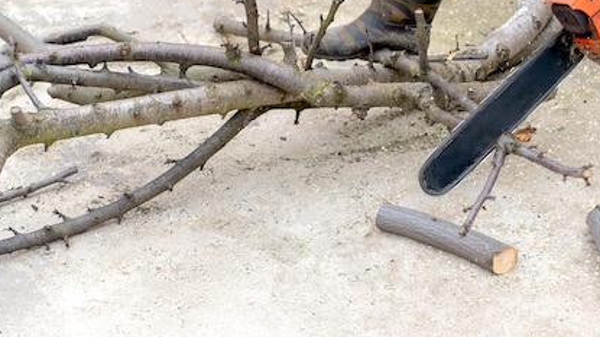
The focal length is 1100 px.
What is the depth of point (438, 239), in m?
2.42
